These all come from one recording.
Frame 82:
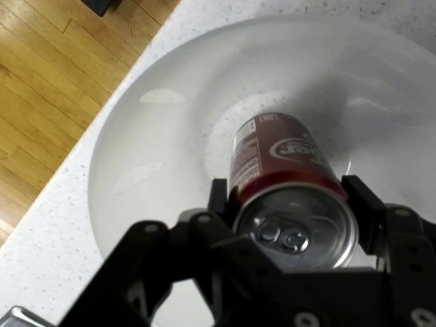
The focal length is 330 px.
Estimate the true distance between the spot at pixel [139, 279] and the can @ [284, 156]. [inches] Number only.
3.3
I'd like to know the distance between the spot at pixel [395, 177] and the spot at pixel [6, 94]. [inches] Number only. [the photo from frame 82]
51.1
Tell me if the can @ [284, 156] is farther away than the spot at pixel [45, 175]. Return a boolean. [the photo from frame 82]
false
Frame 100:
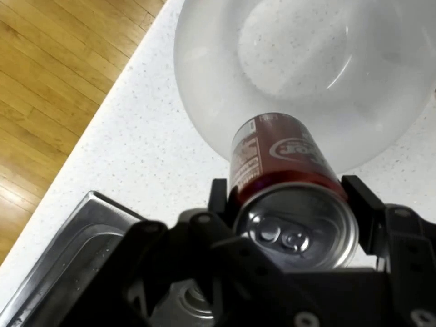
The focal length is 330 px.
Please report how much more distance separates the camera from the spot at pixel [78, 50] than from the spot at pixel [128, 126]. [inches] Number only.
32.2
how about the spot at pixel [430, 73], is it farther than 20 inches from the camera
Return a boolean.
false
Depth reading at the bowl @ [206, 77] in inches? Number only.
12.1
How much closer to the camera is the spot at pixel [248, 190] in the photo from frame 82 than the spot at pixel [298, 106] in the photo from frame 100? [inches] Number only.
8.2
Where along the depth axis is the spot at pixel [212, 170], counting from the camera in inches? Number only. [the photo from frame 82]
9.8
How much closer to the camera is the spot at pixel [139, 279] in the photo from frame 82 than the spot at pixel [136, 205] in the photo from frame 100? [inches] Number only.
13.3
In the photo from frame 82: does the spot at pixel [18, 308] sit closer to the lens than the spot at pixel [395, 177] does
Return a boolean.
false
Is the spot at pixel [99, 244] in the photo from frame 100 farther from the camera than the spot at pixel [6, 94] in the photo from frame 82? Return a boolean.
false
